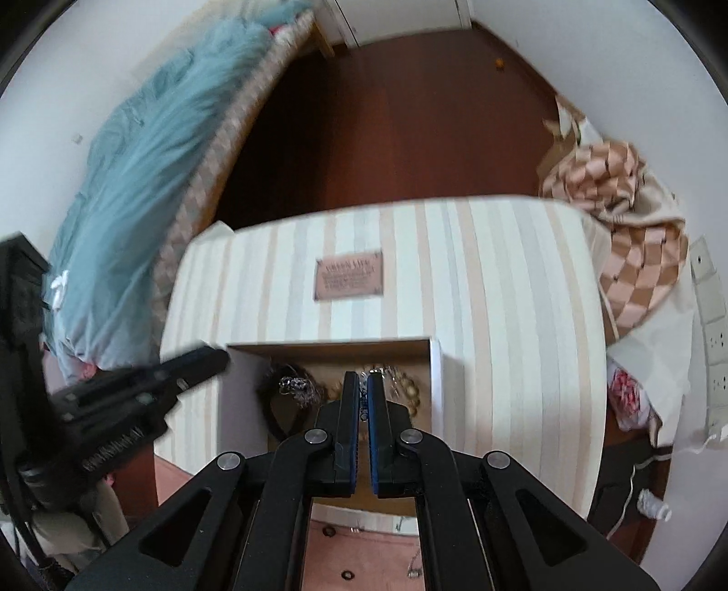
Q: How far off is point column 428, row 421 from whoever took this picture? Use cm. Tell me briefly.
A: 21.6 centimeters or so.
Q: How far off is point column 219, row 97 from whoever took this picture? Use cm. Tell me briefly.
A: 50.5 centimeters or so.
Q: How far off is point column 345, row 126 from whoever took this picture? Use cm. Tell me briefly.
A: 103.3 centimeters or so.
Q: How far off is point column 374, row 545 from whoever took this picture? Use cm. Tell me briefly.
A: 19.6 centimeters or so.
